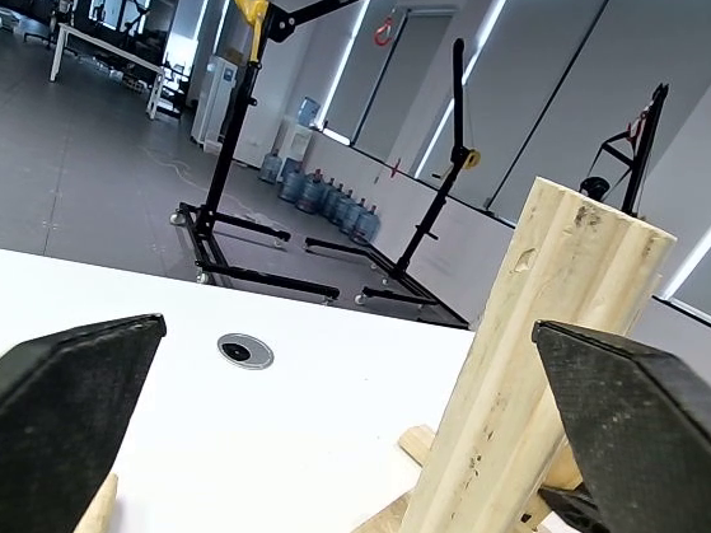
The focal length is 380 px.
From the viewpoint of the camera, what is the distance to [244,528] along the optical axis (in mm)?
223

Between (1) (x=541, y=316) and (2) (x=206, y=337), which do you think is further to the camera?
(2) (x=206, y=337)

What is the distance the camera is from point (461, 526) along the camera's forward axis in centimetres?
14.2

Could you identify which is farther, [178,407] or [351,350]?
[351,350]

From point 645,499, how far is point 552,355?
0.029 m

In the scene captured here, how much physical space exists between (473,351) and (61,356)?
117 mm

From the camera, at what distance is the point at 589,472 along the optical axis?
0.224 ft

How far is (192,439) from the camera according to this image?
266 mm

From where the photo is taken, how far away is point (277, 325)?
1.521 ft

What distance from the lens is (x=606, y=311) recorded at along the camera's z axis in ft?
0.337

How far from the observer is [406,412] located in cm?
41.1

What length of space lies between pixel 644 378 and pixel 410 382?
0.434m

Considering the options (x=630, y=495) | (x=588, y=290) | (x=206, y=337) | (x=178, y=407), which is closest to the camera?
(x=630, y=495)

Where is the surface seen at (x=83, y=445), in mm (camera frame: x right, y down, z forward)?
(-47, 31, 65)

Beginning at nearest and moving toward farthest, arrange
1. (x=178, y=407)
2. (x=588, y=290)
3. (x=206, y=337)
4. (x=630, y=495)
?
(x=630, y=495) → (x=588, y=290) → (x=178, y=407) → (x=206, y=337)

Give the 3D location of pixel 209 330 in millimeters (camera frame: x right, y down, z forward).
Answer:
(-151, 66, 395)

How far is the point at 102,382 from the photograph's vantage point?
0.069 m

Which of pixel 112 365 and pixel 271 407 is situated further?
pixel 271 407

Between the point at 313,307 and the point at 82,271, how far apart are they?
0.272m

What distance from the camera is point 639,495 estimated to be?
59 mm

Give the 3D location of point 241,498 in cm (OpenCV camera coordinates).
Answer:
(-7.4, 15.0, 24.1)
